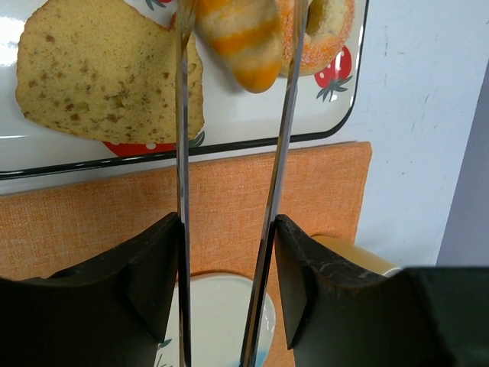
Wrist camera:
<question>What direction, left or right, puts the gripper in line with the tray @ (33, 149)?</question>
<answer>Left</answer>
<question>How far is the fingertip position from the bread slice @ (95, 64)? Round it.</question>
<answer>About 12 centimeters</answer>
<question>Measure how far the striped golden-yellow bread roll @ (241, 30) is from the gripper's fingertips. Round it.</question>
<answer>About 13 centimeters</answer>
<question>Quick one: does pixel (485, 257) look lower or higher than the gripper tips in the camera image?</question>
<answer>Lower</answer>
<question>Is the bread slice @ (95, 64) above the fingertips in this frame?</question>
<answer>Yes</answer>
